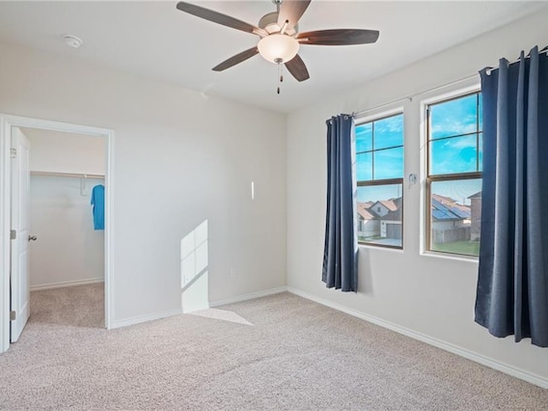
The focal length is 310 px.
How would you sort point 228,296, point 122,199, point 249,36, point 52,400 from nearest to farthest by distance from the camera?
point 52,400 → point 249,36 → point 122,199 → point 228,296

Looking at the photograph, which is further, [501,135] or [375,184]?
[375,184]

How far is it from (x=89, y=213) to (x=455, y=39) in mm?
5463

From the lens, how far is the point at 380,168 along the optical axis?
3.52 metres

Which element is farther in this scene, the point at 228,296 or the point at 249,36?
the point at 228,296

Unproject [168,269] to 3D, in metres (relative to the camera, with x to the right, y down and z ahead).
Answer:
(-1.22, 0.74, 3.68)

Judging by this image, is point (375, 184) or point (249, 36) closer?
point (249, 36)

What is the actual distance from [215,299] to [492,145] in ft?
11.1

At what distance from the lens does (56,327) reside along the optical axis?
328 centimetres

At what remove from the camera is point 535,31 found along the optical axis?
2.27m

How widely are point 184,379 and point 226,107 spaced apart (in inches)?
124

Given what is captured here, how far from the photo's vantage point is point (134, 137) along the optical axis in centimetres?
345

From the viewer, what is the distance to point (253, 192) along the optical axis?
442 cm

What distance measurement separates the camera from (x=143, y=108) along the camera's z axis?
352 cm

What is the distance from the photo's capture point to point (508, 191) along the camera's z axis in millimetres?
2304

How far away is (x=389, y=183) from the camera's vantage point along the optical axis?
3413 mm

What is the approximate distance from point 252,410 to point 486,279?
78.3 inches

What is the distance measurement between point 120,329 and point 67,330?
51cm

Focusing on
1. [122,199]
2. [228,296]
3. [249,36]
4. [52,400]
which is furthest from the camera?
[228,296]

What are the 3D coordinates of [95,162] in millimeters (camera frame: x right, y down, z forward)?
(-2900, -700, 5188)

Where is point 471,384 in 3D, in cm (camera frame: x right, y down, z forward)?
(143, 130, 226)

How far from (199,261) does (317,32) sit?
2910 millimetres

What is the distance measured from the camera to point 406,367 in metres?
2.50
